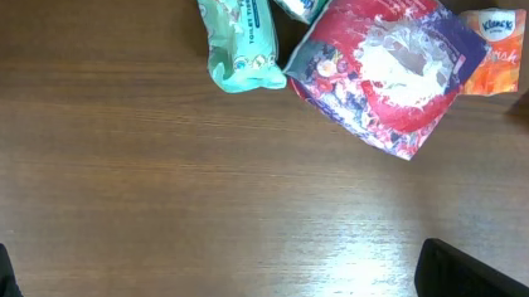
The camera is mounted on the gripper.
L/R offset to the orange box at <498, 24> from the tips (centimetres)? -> Should be 25.4 centimetres right.
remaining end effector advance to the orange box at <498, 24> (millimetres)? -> The orange box at <498, 24> is 297 millimetres ahead.
